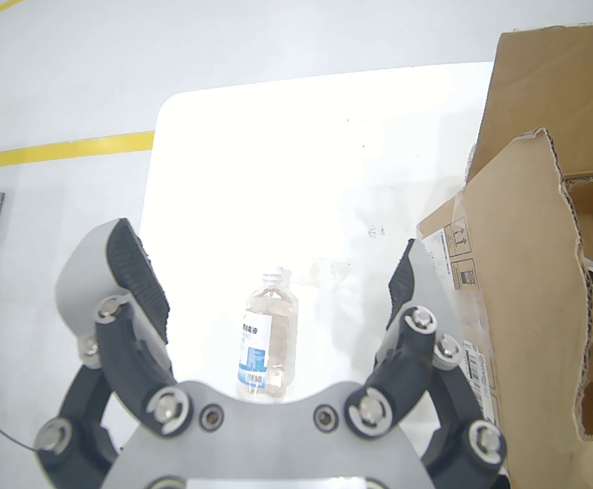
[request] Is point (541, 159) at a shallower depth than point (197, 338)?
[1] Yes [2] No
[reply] 1
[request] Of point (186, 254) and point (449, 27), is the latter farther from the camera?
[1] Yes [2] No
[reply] 1
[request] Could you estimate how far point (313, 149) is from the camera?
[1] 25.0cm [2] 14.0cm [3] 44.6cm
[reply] 3
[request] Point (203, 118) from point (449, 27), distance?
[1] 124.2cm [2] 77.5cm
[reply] 1
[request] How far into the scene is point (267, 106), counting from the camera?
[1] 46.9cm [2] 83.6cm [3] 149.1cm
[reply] 1
